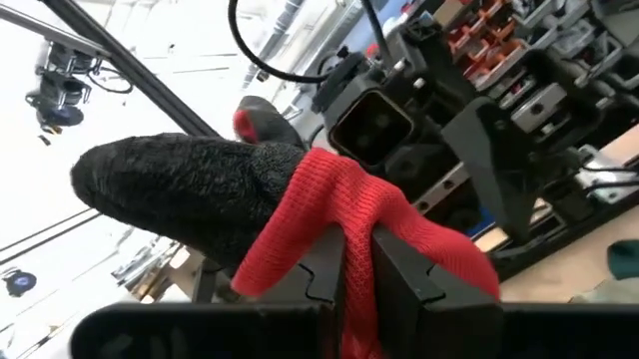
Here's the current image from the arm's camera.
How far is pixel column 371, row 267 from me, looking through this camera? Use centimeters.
~8.9 cm
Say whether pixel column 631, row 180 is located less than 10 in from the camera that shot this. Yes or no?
no
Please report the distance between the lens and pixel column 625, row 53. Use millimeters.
~1598 mm
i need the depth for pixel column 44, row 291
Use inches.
~126.2 in
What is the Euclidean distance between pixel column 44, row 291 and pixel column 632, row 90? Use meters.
~4.914 m
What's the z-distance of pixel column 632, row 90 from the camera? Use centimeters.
~160.1 cm
